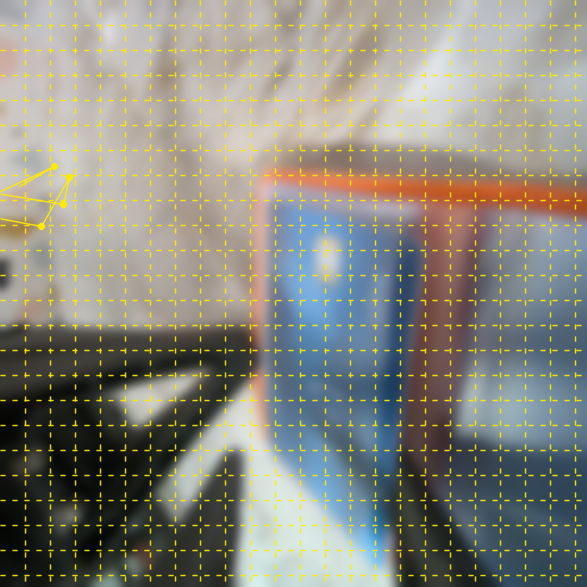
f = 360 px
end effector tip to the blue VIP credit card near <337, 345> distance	3.1 centimetres
